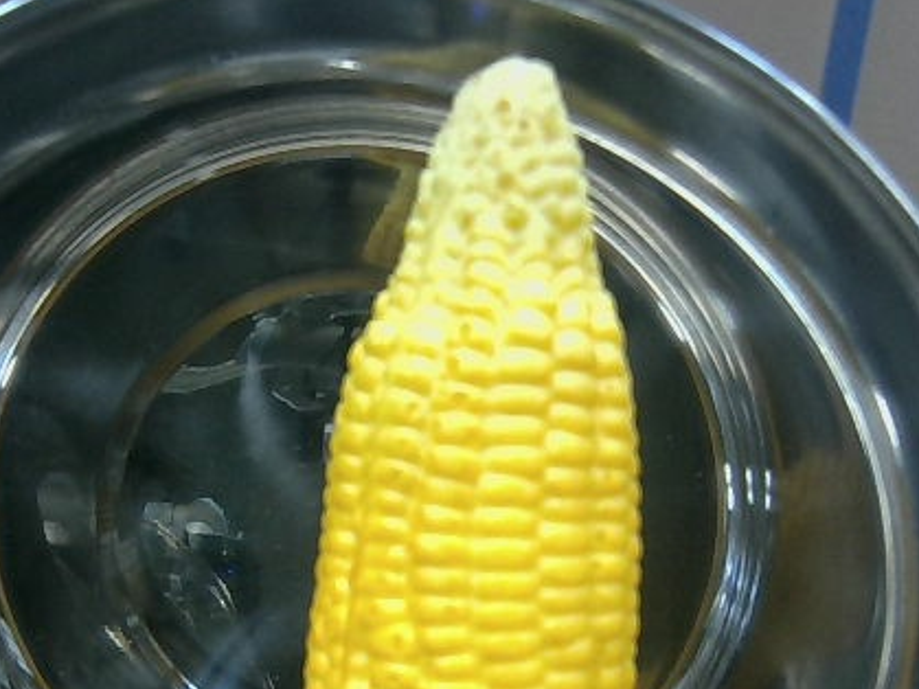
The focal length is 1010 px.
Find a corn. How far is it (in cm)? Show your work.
Position in the image: (479, 567)
Endpoints: (323, 526), (638, 549)
Size in the image = √((638 - 323)² + (549 - 526)²) = 316 px
True size ≈ 4.2 cm
Depth = focal length × true size / size in the image = 1010 × 4.2 / 316 = 13.4 cm
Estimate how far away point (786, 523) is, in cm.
22.3
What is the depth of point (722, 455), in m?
0.237
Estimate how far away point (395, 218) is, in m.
0.236
